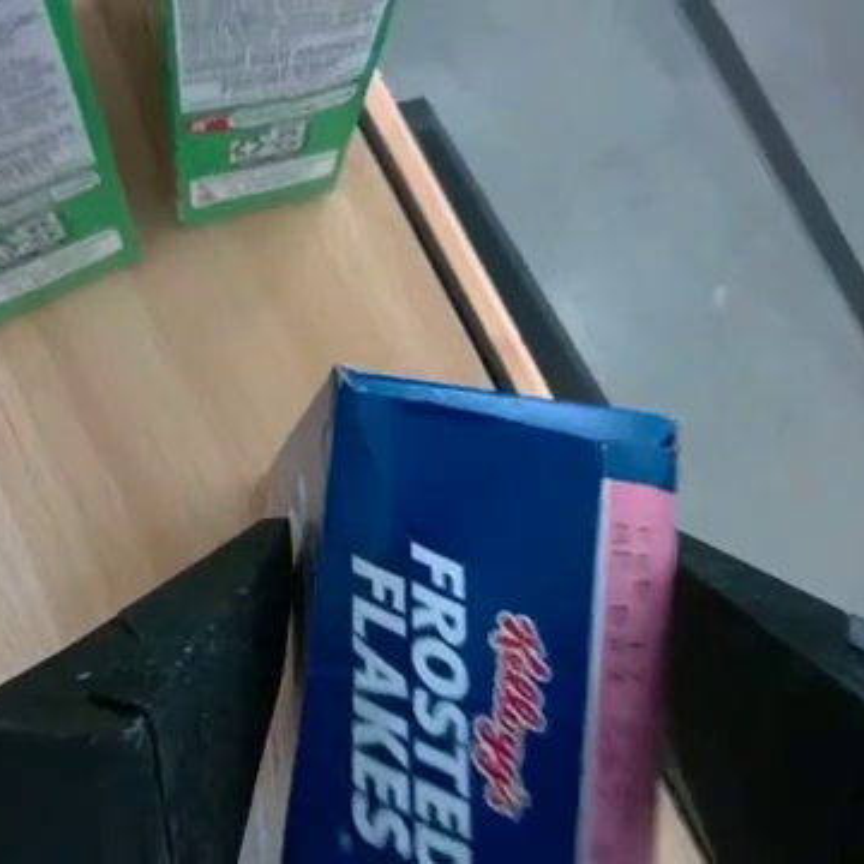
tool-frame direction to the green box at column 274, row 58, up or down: up
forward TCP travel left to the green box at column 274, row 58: 5.6 cm
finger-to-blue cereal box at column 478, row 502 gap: 2.7 cm
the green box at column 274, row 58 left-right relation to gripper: left
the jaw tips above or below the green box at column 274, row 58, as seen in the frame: below
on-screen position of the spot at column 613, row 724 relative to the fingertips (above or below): below
